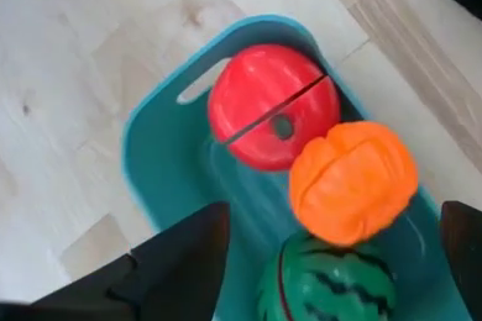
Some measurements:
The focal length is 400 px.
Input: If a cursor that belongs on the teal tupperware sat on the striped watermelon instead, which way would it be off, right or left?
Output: right
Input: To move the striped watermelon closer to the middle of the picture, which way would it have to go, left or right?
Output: left
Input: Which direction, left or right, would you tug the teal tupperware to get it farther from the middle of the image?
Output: left
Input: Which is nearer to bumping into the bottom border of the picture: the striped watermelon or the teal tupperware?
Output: the striped watermelon
